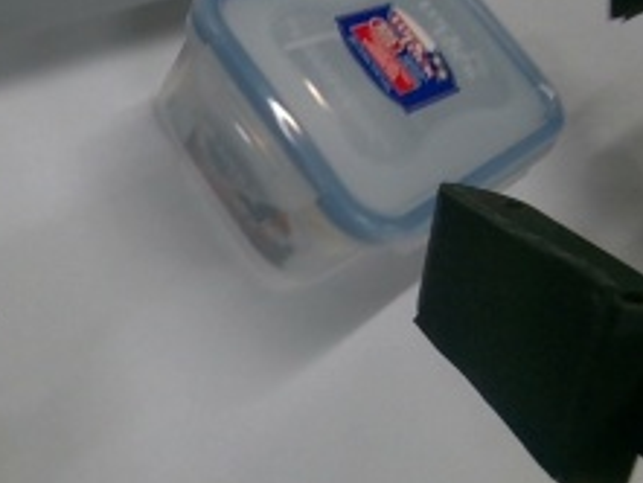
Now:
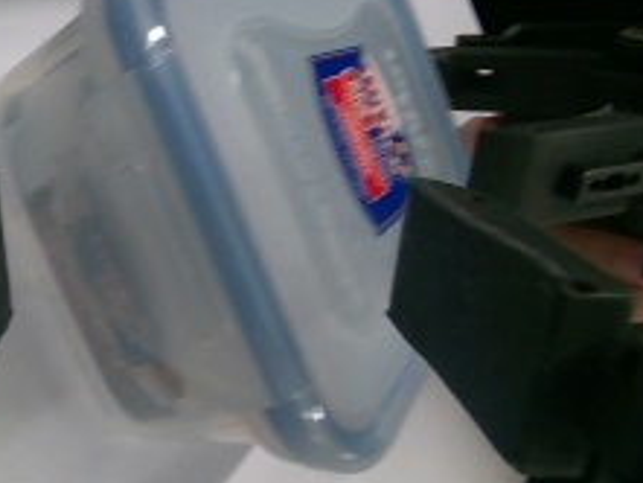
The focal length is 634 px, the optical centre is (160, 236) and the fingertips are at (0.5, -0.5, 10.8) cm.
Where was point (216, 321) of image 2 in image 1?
[282, 165]
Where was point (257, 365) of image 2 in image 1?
[306, 177]
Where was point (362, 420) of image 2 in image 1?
[399, 210]
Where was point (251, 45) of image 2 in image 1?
[288, 21]
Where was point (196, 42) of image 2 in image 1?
[247, 26]
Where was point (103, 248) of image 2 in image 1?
[225, 153]
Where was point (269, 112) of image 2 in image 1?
[305, 54]
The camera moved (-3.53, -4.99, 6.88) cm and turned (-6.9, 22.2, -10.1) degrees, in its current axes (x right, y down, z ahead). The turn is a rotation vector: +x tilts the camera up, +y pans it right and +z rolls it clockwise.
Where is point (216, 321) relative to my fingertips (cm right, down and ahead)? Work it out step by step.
Match in image 1: (282, 165)
Lens distortion: small
With the camera's turn undone = (282, 165) rotated by (6.9, -22.2, 10.1) degrees = (52, 87)
Parallax in y = 87 - 321 = -234 px
Pixels from centre = 87 - 236 = -149 px
Depth = (focal length × move down - pixels from centre × move ahead) / parallax = (634 × (-4.99) - (-149) × 6.88) / (-234) = (-3163.66 - (-1025.12)) / (-234) = -2138.54 / (-234) = 9.1 cm
Right of the camera = (x - centre x) × depth / focal length = (216 - 160) × 9.1 / 634 = 0.8 cm
Down from the camera = (y - centre y) × depth / focal length = (321 - 236) × 9.1 / 634 = 1.2 cm
Offset = (right, down, depth) - fingertips = (0.8, 1.2, 9.1) - (0.5, -0.5, 10.8) = (0.3, 1.7, -1.7) cm
Between the fingers? maybe
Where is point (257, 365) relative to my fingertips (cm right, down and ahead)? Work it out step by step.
Match in image 1: (306, 177)
Lens distortion: small
With the camera's turn undone = (306, 177) rotated by (6.9, -22.2, 10.1) degrees = (73, 105)
Parallax in y = 105 - 365 = -260 px
Pixels from centre = 105 - 236 = -131 px
Depth = (focal length × move down - pixels from centre × move ahead) / parallax = (634 × (-4.99) - (-131) × 6.88) / (-260) = (-3163.66 - (-901.28)) / (-260) = -2262.38 / (-260) = 8.7 cm
Right of the camera = (x - centre x) × depth / focal length = (257 - 160) × 8.7 / 634 = 1.3 cm
Down from the camera = (y - centre y) × depth / focal length = (365 - 236) × 8.7 / 634 = 1.8 cm
Offset = (right, down, depth) - fingertips = (1.3, 1.8, 8.7) - (0.5, -0.5, 10.8) = (0.8, 2.3, -2.1) cm
Between the fingers? maybe
